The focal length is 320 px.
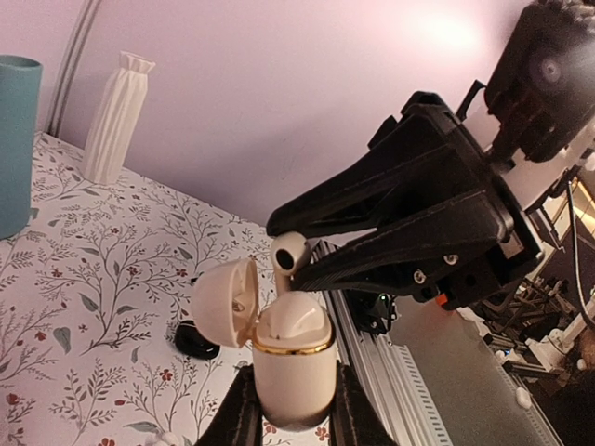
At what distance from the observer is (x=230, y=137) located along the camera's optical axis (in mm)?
668

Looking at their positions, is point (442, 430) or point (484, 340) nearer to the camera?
point (442, 430)

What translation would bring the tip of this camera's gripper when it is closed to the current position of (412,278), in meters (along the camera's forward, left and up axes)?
(0.041, -0.053, 0.025)

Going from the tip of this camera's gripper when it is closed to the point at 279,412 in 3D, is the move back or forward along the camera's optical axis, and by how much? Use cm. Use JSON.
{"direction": "back", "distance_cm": 2.5}

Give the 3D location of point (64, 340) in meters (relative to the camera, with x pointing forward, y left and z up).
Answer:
(0.244, 0.230, -0.122)

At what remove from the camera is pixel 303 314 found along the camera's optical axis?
7.6 centimetres

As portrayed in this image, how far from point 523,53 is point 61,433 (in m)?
0.361

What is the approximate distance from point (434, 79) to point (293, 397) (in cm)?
76.3

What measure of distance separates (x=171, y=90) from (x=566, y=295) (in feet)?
12.075

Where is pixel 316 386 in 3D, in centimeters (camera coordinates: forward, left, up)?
(6.9, -0.5, -4.0)

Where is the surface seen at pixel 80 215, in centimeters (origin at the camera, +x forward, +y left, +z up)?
(41.6, 33.2, 0.6)

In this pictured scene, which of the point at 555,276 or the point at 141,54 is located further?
the point at 555,276

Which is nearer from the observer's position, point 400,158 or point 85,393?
point 400,158

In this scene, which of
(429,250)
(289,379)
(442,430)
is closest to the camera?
(289,379)

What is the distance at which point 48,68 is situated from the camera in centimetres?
47.9

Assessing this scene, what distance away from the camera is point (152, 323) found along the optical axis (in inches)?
13.05

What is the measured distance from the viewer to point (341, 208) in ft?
0.354

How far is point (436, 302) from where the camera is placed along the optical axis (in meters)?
0.813

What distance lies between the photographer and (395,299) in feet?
2.318

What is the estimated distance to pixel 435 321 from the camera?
70.4cm

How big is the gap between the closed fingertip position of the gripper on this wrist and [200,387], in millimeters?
253

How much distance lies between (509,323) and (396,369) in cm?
276.8

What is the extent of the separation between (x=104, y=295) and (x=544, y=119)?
1.356 ft

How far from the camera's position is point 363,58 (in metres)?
0.619

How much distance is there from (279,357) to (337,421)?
0.025 metres

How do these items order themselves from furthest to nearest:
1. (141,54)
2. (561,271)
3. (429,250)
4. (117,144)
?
(561,271), (141,54), (117,144), (429,250)

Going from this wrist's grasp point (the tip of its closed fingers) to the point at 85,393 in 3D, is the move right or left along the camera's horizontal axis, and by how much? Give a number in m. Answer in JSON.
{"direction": "left", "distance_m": 0.189}
